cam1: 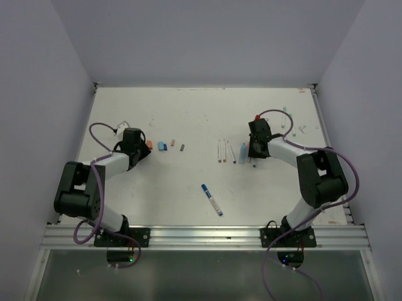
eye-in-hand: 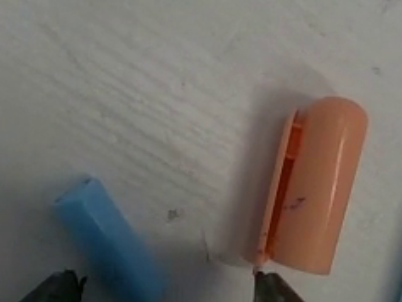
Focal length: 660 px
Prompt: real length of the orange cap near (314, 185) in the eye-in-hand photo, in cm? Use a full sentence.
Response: A ruler laid along the orange cap near (314, 185) in the eye-in-hand photo would read about 4.0 centimeters.

